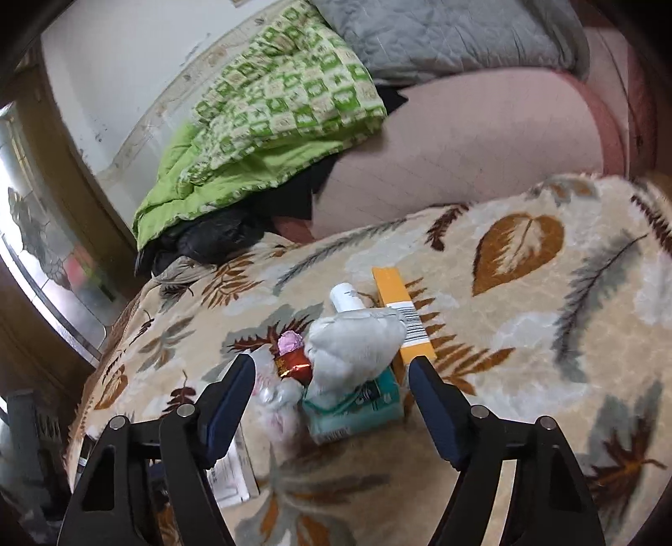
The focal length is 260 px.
Question: The spot at pixel (435,124) is how far from the camera in cm? Reply in plain English.
Answer: Its depth is about 32.9 cm.

Question: Could you estimate how far the spot at pixel (150,299) is from the camera in cm? Reply in plain English.
Answer: Roughly 56.5 cm from the viewpoint.

Question: So how far away from us is the spot at pixel (194,98) in this picture in cm? Reply in plain English.
Answer: Approximately 56.8 cm.

Question: From where this photo was taken, how far away is the spot at pixel (412,356) in cm? Reply in plain English.
Answer: Approximately 16.9 cm.

Question: If I'm looking through this camera, how far away is the spot at pixel (138,326) in cm? Reply in plain English.
Answer: Estimated at 53.4 cm.

Question: Need depth of the spot at pixel (219,205) from the camera. Use cm. Reply in plain English.
Answer: 45.3 cm from the camera.

Question: camera to the spot at pixel (494,330) distance pls
Use cm. Reply in plain English.
Answer: Maybe 19.3 cm.

